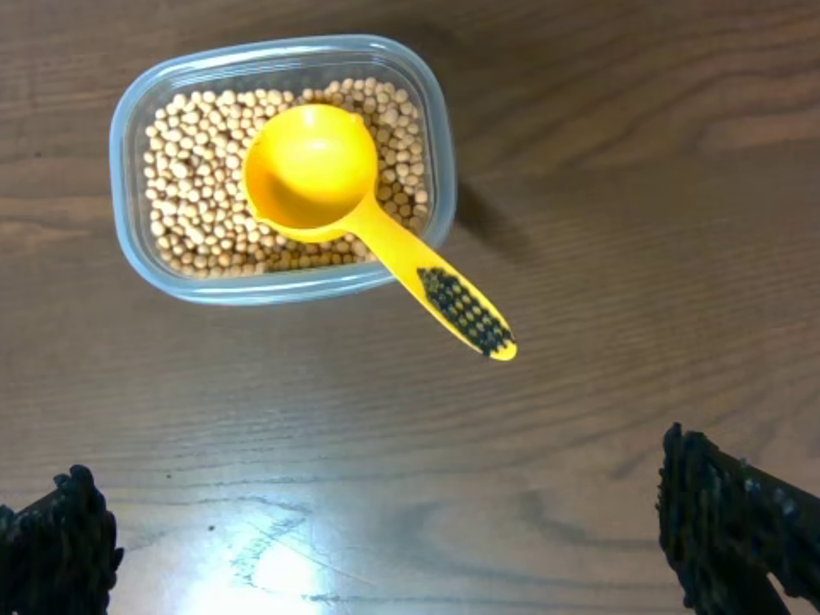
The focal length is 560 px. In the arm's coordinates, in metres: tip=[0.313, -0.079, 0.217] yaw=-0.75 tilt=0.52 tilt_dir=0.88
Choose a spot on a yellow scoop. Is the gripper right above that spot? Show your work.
Yellow scoop: pixel (310, 164)
Spot straight below the gripper: (378, 398)
Offset right in the picture: about -0.033 m
Offset up in the picture: about 0.117 m
Picture right, in the arm's axes = (cos(yaw), sin(yaw)) = (cos(-0.75), sin(-0.75)) = (0.732, -0.682)
Picture up, in the arm's axes = (-sin(yaw), cos(yaw)) = (0.682, 0.732)
Move = offset right * picture right + offset up * picture up = -0.033 * (0.732, -0.682) + 0.117 * (0.682, 0.732) = (0.056, 0.108) m
Goal = tip + move = (0.313, -0.079) + (0.056, 0.108) = (0.369, 0.029) m
Distance to move = sqrt(0.056^2 + 0.108^2) = 0.122 m
Lined up (within 0.02 m)? 0.122 >= 0.02, so no
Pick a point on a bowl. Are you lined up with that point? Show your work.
Bowl: pixel (294, 65)
Spot straight below the gripper: (378, 398)
Offset right in the picture: about -0.040 m
Offset up in the picture: about 0.163 m
Picture right, in the arm's axes = (cos(yaw), sin(yaw)) = (cos(-0.75), sin(-0.75)) = (0.732, -0.682)
Picture up, in the arm's axes = (-sin(yaw), cos(yaw)) = (0.682, 0.732)
Move = offset right * picture right + offset up * picture up = -0.040 * (0.732, -0.682) + 0.163 * (0.682, 0.732) = (0.082, 0.147) m
Goal = tip + move = (0.313, -0.079) + (0.082, 0.147) = (0.395, 0.068) m
Distance to move = sqrt(0.082^2 + 0.147^2) = 0.168 m
Lined up (within 0.02 m)? 0.168 >= 0.02, so no
